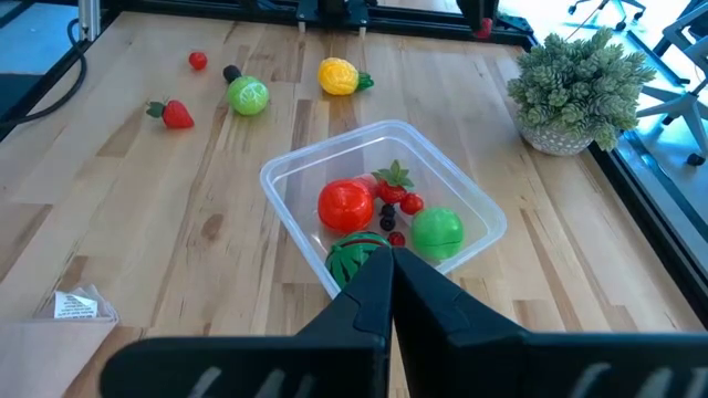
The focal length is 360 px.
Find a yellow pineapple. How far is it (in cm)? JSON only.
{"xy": [343, 81], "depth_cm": 50.1}
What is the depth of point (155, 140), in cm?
42.0
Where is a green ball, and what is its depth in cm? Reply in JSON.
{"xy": [436, 227], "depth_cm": 30.4}
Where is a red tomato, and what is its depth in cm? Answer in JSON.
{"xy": [345, 202], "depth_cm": 32.8}
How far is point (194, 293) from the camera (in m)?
0.309
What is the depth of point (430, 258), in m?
0.302
